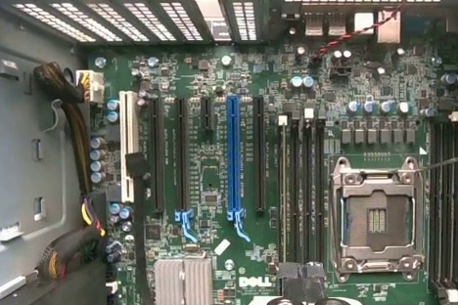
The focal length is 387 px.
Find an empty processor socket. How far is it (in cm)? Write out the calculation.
Position in the image: (376, 219)
Endpoints: (375, 170), (377, 271)
Apparent size = √((377 - 375)² + (271 - 170)²) = 101 px
Actual size ≈ 8.3 cm
Distance = focal length × actual size / apparent size = 387 × 8.3 / 101 = 31.8 cm
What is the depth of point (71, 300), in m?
0.241
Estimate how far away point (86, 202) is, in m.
0.283
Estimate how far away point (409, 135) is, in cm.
30.8
